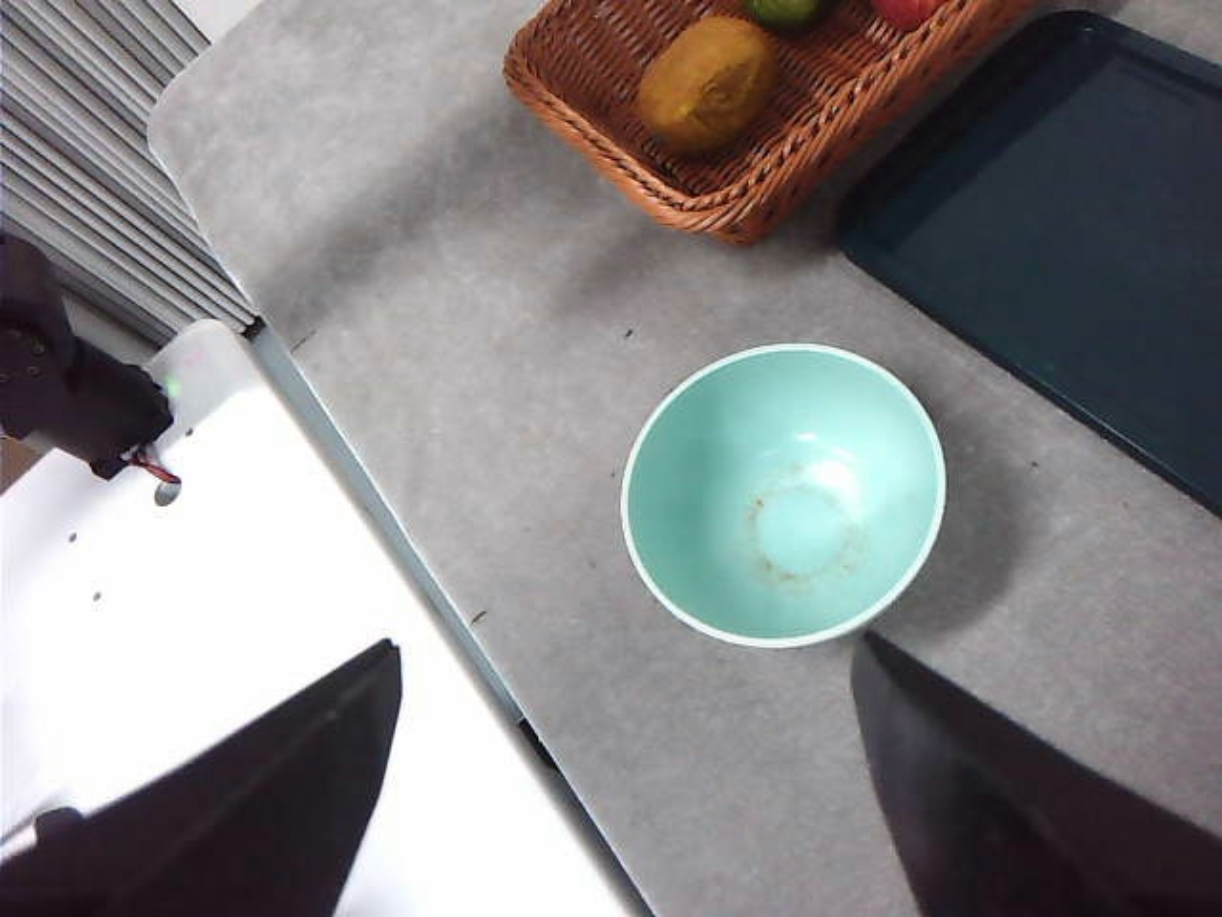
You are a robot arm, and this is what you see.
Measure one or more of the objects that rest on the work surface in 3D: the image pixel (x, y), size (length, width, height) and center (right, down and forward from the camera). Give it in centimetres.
- mint green bowl: [781, 495], [11.9, 11.3, 4.7], [7.0, 1.8, 34.7] cm

